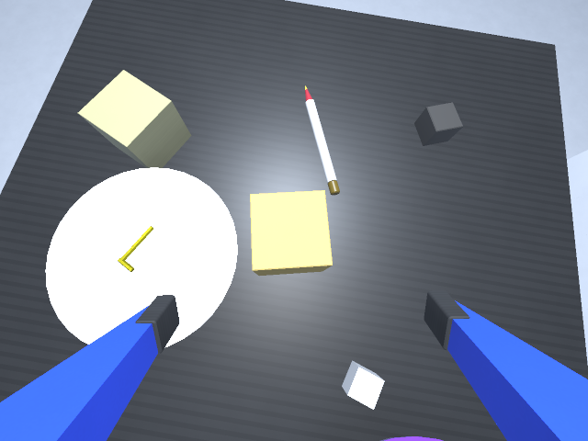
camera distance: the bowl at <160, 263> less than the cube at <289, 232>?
no
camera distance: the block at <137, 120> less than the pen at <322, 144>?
yes
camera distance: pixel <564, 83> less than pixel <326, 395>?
no
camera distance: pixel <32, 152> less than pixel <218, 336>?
no
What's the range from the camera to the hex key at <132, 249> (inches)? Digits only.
9.5
